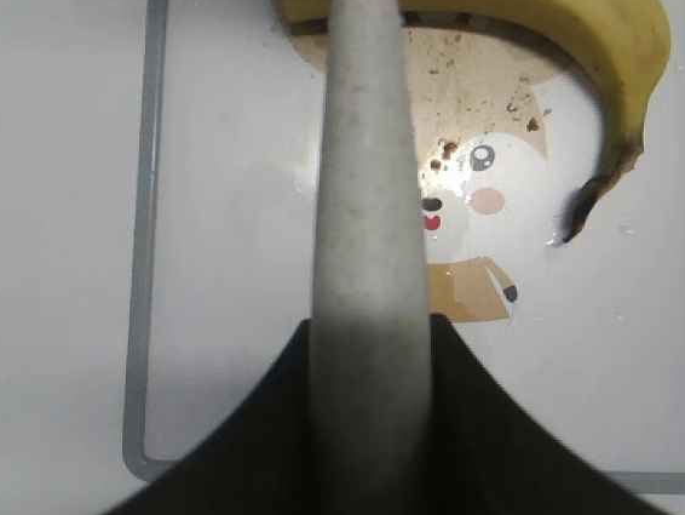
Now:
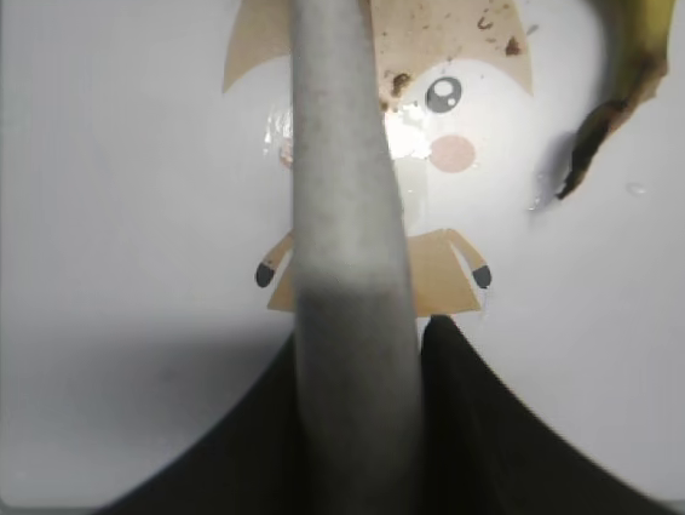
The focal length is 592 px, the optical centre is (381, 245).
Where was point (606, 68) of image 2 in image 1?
[603, 140]
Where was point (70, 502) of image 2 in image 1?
hidden
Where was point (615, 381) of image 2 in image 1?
[612, 375]
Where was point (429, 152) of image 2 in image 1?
[470, 199]
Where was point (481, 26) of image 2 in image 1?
[509, 109]
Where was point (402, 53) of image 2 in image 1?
[451, 128]
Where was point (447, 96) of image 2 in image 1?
[484, 159]
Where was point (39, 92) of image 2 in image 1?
[190, 154]
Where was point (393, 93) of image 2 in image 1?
[444, 157]
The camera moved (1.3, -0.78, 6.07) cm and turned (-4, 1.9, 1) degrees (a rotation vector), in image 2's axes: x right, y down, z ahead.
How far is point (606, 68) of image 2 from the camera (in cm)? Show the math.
In image 1: (603, 140)
Lens distortion: small
Without the rotation = (603, 140) rotated by (4, -1.9, -1) degrees = (582, 95)
Shift in y = 95 - 68 = 27 px
Pixels from centre = 95 - 245 = -150 px
Depth = (focal length * move down - pixels from centre * move ahead) / shift = (592 * (-0.78) - (-150) * 6.07) / 27 = (-461.76 - (-910.5)) / 27 = 448.74 / 27 = 16.6 cm
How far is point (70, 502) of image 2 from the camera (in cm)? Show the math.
In image 1: hidden, so can't triangulate
Depth ≈ 17.7 cm
